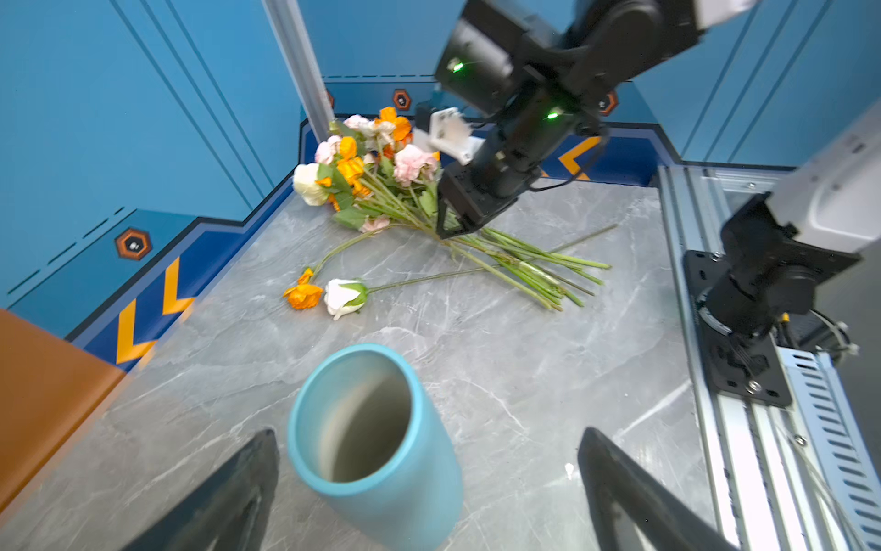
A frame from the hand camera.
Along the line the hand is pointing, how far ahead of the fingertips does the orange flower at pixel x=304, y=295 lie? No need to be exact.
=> about 34 centimeters
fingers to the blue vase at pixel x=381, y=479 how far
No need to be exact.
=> about 6 centimeters
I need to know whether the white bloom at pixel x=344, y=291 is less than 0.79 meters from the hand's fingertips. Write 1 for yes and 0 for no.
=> 1
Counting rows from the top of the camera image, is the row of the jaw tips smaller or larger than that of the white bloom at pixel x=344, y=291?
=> larger
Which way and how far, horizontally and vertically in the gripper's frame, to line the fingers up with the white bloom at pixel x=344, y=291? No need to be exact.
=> 12 centimeters left and 13 centimeters down
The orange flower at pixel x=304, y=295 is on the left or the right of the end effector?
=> left
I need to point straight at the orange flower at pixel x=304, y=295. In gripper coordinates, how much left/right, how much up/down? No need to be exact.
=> 18 centimeters left and 15 centimeters down
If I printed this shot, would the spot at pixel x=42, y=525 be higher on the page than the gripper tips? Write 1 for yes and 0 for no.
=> 0
